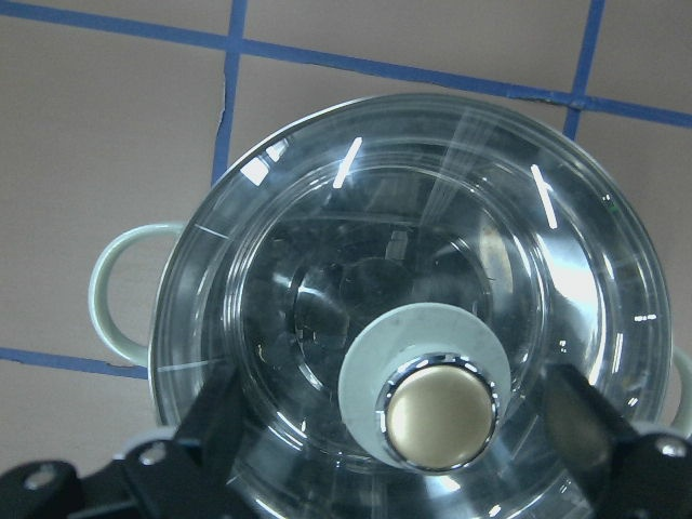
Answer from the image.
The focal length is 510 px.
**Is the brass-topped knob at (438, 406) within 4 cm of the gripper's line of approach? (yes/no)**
Yes

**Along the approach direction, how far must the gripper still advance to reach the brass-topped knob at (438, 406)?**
10 mm

